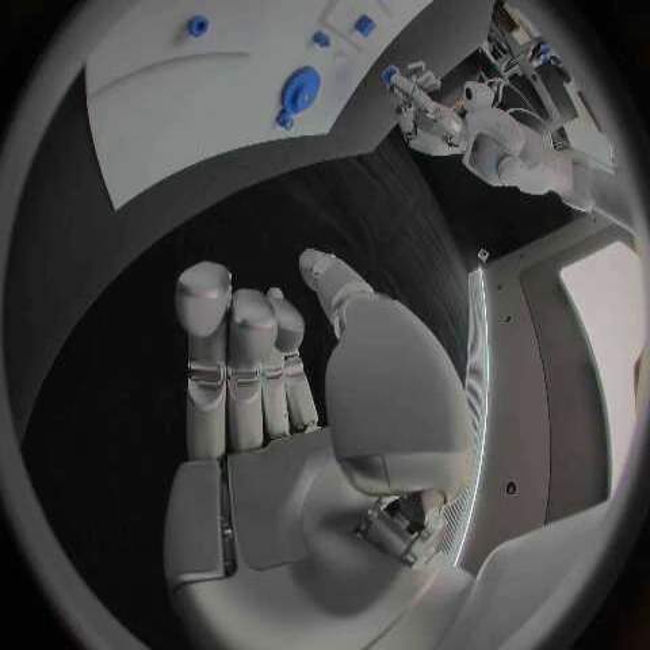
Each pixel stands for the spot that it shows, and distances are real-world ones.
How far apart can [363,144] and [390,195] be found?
2.967 feet

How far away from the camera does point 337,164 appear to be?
0.96 meters

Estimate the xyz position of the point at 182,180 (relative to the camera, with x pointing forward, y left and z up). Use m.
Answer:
(0.162, 0.172, 0.144)

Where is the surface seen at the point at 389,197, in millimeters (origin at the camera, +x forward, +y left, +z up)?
(1218, -539, 787)

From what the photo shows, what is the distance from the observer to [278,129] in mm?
213

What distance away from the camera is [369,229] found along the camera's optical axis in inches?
39.24

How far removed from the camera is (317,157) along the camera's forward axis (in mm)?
388

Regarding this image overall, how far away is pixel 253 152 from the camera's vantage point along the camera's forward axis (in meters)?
0.23

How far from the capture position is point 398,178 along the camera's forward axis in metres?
1.42

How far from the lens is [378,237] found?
40.68 inches

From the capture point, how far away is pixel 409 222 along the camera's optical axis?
131.6 centimetres

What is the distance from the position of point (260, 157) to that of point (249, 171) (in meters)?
0.03

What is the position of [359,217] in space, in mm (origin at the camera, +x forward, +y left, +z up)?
(975, -233, 497)

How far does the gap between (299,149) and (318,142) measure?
6.1cm

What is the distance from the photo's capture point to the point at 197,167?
0.545 feet
